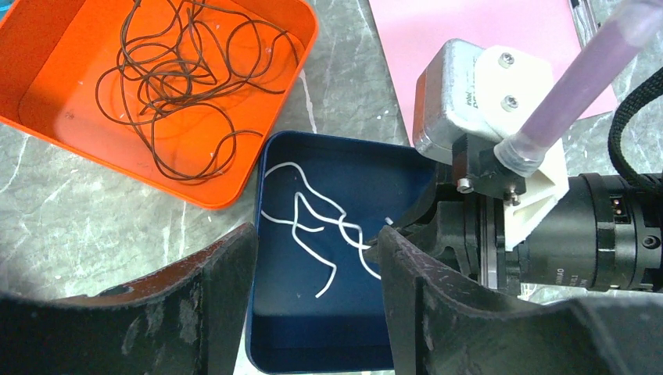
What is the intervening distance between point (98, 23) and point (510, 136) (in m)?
0.33

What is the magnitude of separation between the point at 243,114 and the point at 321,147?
77 millimetres

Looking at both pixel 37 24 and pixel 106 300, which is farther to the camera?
pixel 37 24

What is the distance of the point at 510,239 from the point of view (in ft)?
0.45

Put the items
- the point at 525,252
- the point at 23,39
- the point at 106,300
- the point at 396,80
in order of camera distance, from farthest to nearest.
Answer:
1. the point at 396,80
2. the point at 23,39
3. the point at 525,252
4. the point at 106,300

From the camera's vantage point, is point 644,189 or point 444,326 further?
point 644,189

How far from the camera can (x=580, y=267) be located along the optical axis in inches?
6.08

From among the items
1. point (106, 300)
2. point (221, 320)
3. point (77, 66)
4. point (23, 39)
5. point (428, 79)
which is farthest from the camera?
point (77, 66)

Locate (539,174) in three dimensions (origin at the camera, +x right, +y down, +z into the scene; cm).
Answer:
(7.4, -0.5, 11.8)

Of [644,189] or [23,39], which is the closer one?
[644,189]

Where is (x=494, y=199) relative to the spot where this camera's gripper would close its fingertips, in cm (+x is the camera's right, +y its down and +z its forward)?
(7.9, -1.3, 0.0)

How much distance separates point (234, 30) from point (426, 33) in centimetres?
20.3

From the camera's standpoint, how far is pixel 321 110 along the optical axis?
0.33 metres

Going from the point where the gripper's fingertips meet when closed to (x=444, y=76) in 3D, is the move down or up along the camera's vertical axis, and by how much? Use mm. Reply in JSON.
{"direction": "up", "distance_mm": 56}

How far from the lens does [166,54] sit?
0.29 metres

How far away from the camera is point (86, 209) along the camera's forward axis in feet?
0.88

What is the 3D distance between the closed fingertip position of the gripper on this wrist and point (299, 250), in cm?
16.7

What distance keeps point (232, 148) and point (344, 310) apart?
182 millimetres

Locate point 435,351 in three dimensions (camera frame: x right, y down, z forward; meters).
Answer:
(0.022, 0.034, 0.070)

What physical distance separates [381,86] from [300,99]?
87 millimetres

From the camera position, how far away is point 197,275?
0.09 metres

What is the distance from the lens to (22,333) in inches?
1.55

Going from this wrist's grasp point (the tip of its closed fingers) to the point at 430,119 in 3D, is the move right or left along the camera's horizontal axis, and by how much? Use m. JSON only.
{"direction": "right", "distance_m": 0.041}

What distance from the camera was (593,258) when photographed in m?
0.15

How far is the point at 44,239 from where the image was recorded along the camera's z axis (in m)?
0.26

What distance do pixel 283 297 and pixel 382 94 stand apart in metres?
0.22

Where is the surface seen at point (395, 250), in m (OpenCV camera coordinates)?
(0.021, 0.020, 0.111)
